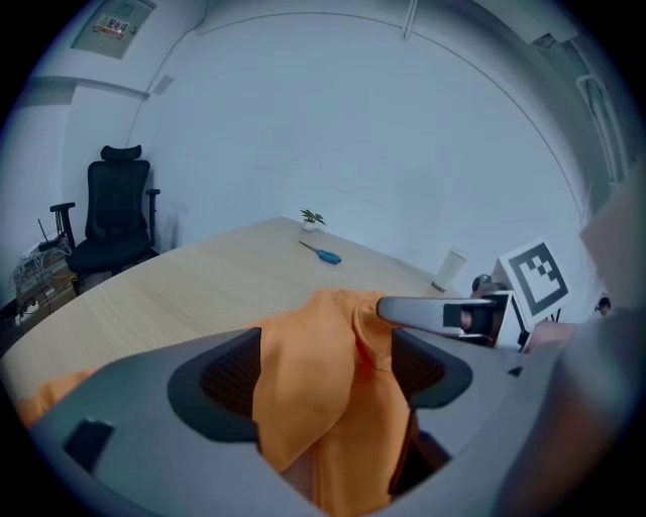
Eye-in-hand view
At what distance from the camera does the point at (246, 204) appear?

~75.3 centimeters.

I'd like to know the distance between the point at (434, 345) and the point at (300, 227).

~64.9 centimeters.

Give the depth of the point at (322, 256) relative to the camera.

~43.2 centimeters.

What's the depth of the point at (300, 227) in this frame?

~66.7 centimeters.

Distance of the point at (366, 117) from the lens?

~54.4 centimeters.

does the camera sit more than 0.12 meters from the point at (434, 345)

Nope.

